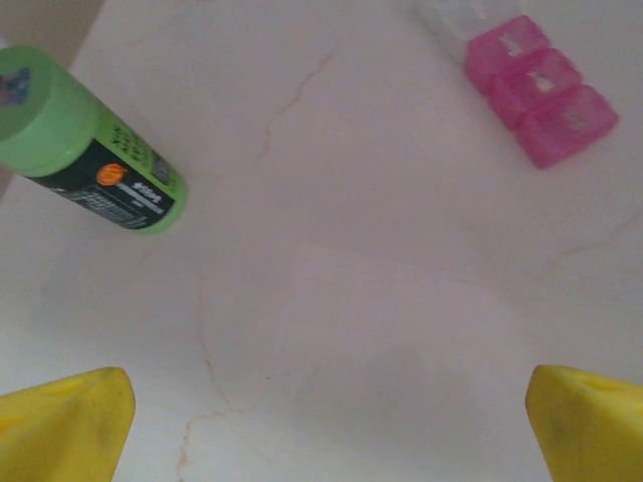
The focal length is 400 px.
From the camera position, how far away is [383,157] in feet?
0.784

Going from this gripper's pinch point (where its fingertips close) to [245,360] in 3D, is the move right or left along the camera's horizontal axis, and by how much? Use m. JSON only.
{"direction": "left", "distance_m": 0.043}

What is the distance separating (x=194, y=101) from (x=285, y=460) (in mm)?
235

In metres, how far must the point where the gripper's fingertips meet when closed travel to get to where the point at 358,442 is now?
0.121

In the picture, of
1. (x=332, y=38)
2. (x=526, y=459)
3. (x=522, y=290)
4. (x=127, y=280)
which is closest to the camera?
(x=526, y=459)

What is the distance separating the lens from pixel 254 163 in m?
0.253

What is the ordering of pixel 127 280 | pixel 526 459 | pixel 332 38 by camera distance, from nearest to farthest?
1. pixel 526 459
2. pixel 127 280
3. pixel 332 38

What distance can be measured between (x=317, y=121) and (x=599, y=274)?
0.180 meters

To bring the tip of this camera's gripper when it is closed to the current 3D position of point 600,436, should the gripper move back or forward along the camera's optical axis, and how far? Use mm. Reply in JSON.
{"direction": "back", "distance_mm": 23}

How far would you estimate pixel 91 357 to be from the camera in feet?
0.764

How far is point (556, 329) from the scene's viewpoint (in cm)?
19.4

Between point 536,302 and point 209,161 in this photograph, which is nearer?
point 536,302

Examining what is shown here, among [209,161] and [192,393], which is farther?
[209,161]

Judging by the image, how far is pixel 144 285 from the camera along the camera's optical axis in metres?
0.241

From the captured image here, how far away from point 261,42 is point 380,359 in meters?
0.231

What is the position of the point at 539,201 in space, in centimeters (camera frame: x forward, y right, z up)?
(21.4, 11.8, 2.1)

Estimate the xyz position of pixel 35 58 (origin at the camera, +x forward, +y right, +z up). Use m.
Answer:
(0.167, -0.122, 0.078)

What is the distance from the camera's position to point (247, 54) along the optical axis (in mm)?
282

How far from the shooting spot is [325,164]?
244mm

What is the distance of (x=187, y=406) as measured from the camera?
215mm

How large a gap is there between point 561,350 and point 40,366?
29.2 cm

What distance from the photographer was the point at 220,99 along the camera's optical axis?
27.4 centimetres

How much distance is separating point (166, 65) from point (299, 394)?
9.88 inches

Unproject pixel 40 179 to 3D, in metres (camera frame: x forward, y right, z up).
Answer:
(0.182, -0.131, 0.029)

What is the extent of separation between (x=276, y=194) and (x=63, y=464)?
0.612 ft

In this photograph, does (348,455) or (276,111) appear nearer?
(348,455)

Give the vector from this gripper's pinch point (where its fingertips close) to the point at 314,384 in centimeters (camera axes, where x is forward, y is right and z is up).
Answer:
(11.3, -0.5, -4.0)
